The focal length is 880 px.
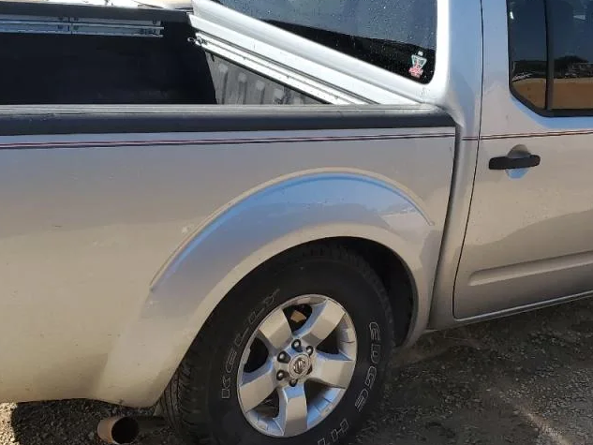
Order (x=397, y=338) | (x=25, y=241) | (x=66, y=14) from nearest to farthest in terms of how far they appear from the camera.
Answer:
(x=25, y=241) < (x=397, y=338) < (x=66, y=14)

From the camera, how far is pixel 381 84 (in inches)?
133

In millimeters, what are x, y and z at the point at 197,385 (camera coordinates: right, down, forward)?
(-311, 510, 2767)

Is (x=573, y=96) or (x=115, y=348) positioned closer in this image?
(x=115, y=348)

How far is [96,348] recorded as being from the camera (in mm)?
2531

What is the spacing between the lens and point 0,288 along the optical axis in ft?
7.57

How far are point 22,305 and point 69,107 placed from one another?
548mm

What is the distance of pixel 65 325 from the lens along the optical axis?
244 centimetres

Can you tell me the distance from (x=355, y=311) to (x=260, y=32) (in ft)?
4.95

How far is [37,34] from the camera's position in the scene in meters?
4.13

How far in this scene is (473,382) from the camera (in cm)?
390

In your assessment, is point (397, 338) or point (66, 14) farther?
point (66, 14)

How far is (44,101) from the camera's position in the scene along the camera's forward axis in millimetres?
4125

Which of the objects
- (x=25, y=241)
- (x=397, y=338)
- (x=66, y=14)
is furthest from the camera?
(x=66, y=14)

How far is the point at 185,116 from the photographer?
247cm

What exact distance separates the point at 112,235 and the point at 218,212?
334 millimetres

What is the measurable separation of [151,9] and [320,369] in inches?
91.5

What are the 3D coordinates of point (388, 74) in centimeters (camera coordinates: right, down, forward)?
(35, -56, 334)

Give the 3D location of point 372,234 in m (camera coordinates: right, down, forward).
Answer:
(0.26, 0.04, 2.98)

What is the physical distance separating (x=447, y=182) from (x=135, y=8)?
2.20 metres

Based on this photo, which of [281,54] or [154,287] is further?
[281,54]

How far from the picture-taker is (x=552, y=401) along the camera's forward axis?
3780mm

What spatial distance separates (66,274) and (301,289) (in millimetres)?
821
